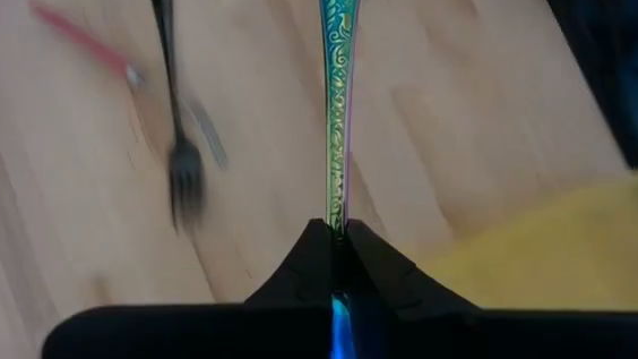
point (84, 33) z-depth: 283 mm
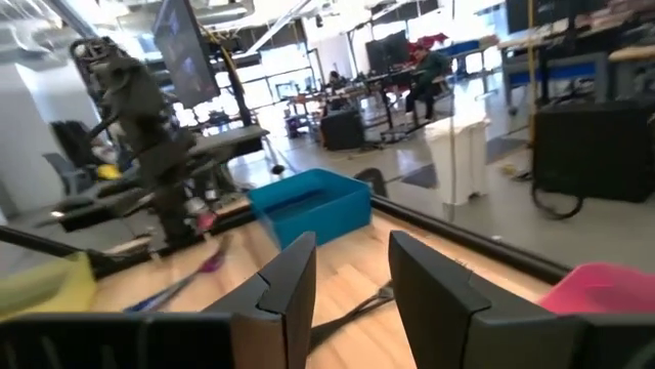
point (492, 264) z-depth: 401 mm
